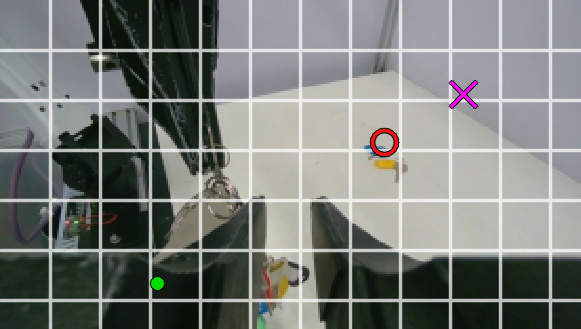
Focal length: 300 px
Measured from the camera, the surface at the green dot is 38 mm away.
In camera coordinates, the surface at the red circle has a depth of 632 mm.
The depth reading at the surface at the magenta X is 718 mm.
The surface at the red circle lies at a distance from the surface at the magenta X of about 269 mm.
